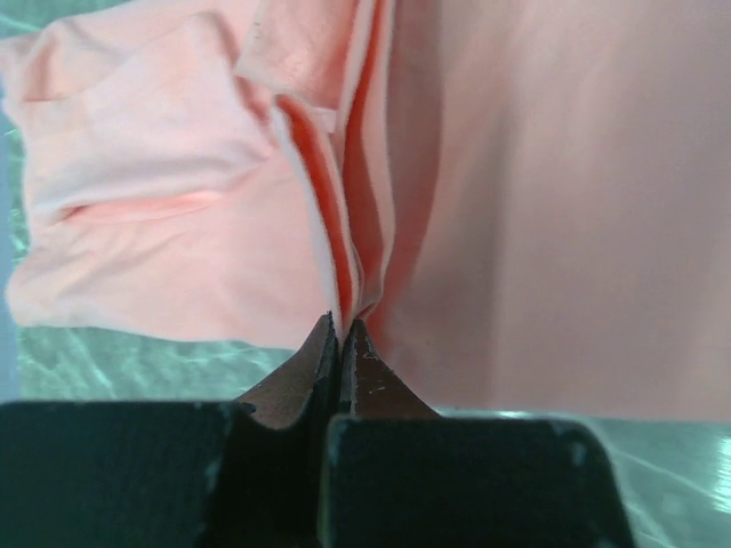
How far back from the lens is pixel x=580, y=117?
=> approx. 168 mm
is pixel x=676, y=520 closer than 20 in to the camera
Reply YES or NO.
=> YES
